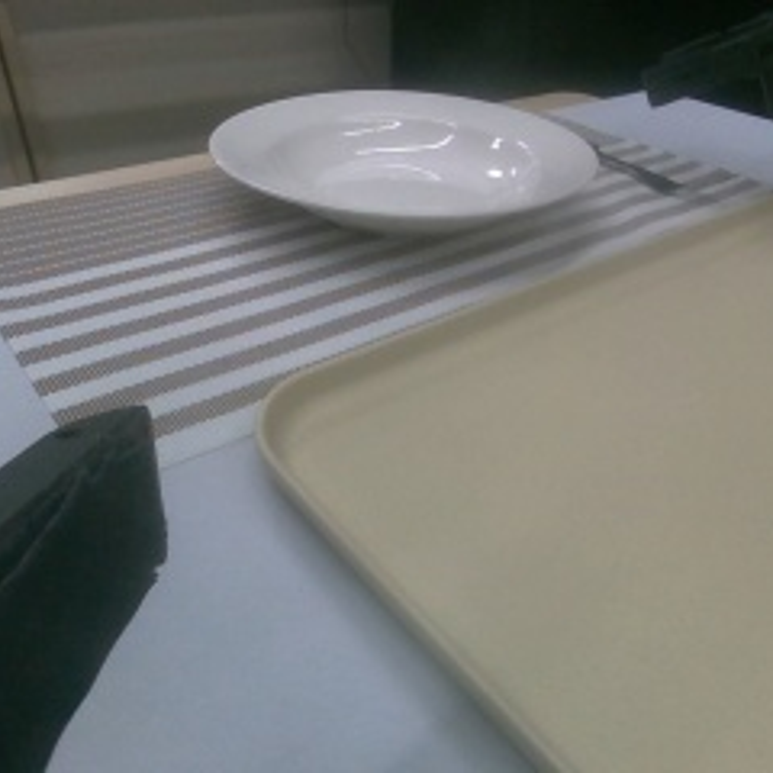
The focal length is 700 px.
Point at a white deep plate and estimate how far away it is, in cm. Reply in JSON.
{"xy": [400, 162], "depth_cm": 44.2}
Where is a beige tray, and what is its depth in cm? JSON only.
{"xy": [552, 458], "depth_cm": 23.0}
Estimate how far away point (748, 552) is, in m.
0.202
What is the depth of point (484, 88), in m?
1.408
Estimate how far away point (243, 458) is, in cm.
22.6
